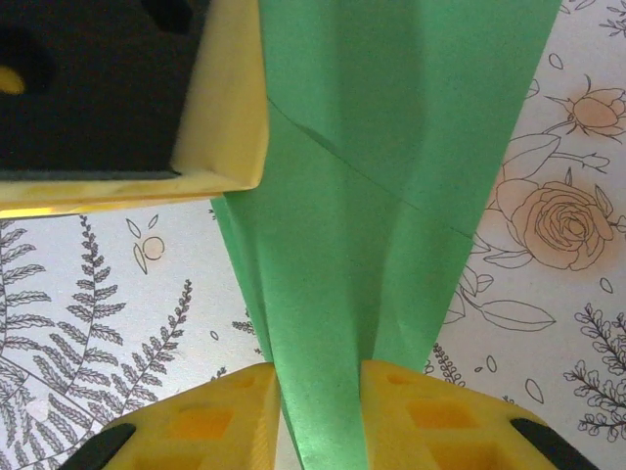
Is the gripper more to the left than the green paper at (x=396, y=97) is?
yes
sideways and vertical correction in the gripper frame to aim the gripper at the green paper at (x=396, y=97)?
right 0.023 m and up 0.061 m
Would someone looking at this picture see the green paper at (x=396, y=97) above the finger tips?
yes
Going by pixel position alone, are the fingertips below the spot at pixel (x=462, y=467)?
no
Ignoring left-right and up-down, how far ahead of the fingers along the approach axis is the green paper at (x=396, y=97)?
~0.050 m
